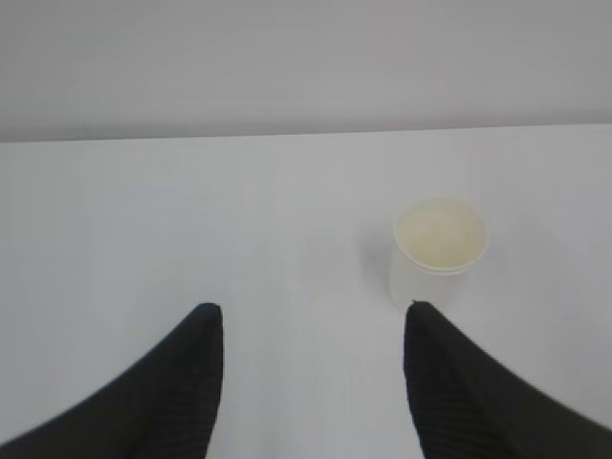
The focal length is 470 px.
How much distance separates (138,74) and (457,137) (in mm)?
369

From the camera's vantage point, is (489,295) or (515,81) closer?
(489,295)

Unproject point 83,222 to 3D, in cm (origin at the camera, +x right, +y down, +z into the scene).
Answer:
(-21.8, 0.8, 46.5)

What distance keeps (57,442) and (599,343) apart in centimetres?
42.6

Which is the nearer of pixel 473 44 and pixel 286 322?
pixel 286 322

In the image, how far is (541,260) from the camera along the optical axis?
443mm

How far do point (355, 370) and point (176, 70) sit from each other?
35.0 cm

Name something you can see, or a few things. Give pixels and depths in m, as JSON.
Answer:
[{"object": "paper cup", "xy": [440, 251], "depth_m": 0.371}]

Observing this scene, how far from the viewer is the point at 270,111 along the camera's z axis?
0.544 m

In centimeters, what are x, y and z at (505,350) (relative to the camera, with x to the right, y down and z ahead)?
(16.0, 11.0, 38.1)

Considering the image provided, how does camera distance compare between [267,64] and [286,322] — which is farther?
[267,64]

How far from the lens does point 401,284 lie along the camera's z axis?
37.6 centimetres

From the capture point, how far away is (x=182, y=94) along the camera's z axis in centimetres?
52.2

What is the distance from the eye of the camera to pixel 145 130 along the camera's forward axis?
1.832ft

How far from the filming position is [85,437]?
0.068m

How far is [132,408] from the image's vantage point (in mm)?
75

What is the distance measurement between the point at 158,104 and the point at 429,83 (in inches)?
11.99

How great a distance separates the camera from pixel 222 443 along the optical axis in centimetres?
33.0
